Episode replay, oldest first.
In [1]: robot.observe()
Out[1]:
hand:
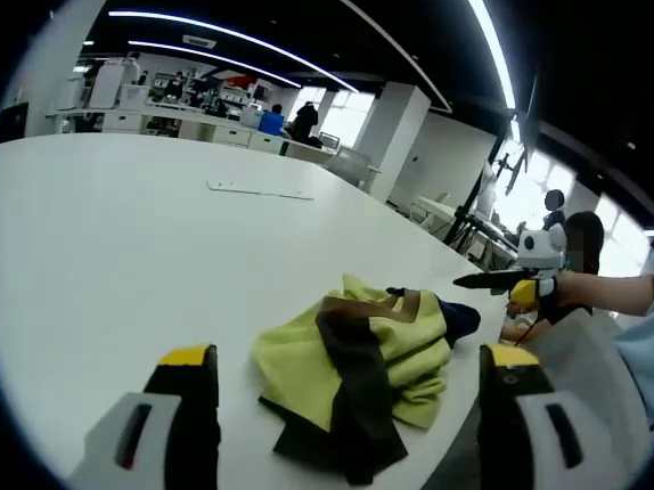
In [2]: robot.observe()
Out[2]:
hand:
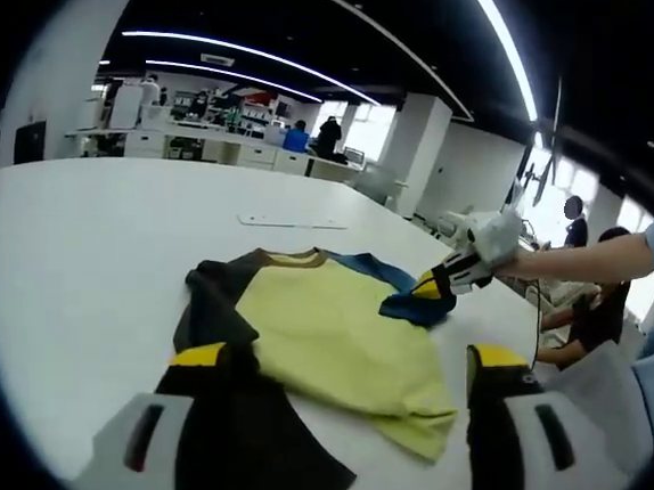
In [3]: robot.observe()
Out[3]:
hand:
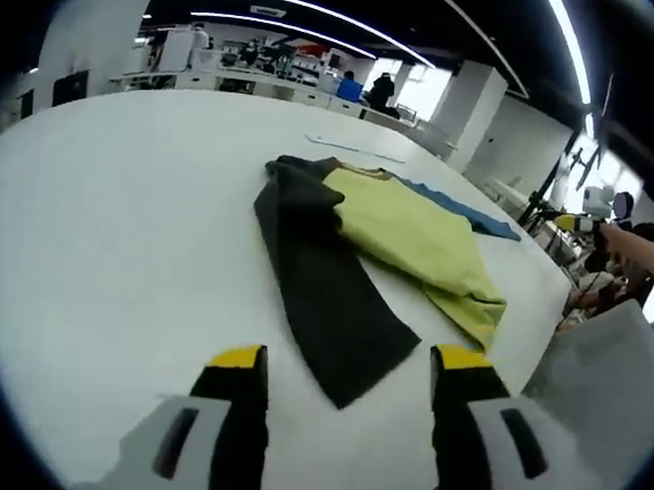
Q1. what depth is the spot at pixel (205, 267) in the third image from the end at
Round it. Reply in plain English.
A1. The distance from the camera to the spot at pixel (205, 267) in the third image from the end is 10 in.

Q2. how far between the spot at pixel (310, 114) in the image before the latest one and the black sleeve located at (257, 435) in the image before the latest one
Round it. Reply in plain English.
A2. The distance from the spot at pixel (310, 114) in the image before the latest one to the black sleeve located at (257, 435) in the image before the latest one is 282 in.

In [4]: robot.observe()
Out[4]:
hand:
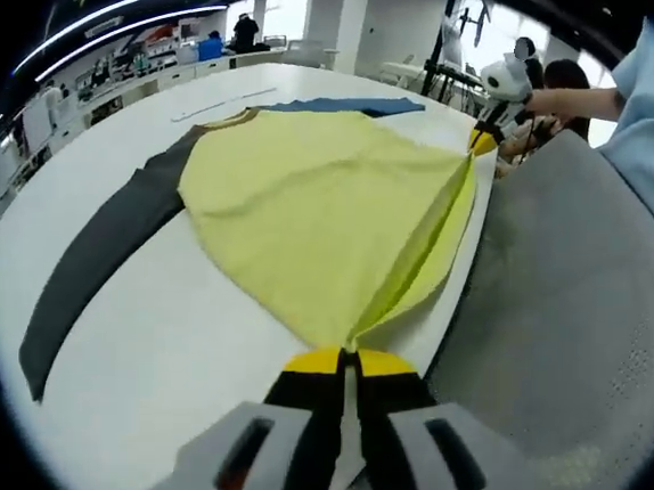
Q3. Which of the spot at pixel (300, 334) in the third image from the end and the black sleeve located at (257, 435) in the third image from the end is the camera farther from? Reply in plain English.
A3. In terms of distance to the camera, between the spot at pixel (300, 334) in the third image from the end and the black sleeve located at (257, 435) in the third image from the end the larger belongs to the spot at pixel (300, 334) in the third image from the end.

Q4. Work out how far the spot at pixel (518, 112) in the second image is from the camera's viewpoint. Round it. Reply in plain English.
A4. The spot at pixel (518, 112) in the second image sits 100 in from the camera.

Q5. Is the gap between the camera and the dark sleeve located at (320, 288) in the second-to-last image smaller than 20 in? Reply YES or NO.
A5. YES

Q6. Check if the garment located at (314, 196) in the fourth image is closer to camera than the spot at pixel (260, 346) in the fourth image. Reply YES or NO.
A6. NO

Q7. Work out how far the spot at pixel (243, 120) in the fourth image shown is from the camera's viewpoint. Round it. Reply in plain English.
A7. Seen from the camera, the spot at pixel (243, 120) in the fourth image shown lies at a depth of 14 in.

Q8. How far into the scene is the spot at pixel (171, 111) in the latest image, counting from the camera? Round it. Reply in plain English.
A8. The spot at pixel (171, 111) in the latest image has a depth from the camera of 18 in.

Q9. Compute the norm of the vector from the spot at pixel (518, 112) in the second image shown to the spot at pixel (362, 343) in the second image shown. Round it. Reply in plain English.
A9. The vector from the spot at pixel (518, 112) in the second image shown to the spot at pixel (362, 343) in the second image shown has a length of 177 in.

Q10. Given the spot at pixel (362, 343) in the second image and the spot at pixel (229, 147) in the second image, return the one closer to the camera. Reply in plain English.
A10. Between the spot at pixel (362, 343) in the second image and the spot at pixel (229, 147) in the second image, the one more in the foreground is the spot at pixel (362, 343) in the second image.

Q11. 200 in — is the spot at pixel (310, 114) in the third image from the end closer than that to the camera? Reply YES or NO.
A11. NO

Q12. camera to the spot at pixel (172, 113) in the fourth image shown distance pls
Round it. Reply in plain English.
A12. The distance between the lens and the spot at pixel (172, 113) in the fourth image shown is 17 in.

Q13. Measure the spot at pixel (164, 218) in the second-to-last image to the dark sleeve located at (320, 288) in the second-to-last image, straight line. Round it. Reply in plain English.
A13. Going straight from the spot at pixel (164, 218) in the second-to-last image to the dark sleeve located at (320, 288) in the second-to-last image covers 6 in.

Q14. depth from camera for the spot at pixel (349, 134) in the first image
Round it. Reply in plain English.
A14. Relative to the camera, the spot at pixel (349, 134) in the first image sits at a depth of 207 in.

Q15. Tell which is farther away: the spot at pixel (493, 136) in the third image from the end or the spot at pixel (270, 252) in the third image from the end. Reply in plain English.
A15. When the spot at pixel (493, 136) in the third image from the end and the spot at pixel (270, 252) in the third image from the end are compared by camera distance, the farther is the spot at pixel (493, 136) in the third image from the end.

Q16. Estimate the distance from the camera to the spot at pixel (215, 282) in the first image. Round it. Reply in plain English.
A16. From the lens, the spot at pixel (215, 282) in the first image is about 10 in away.

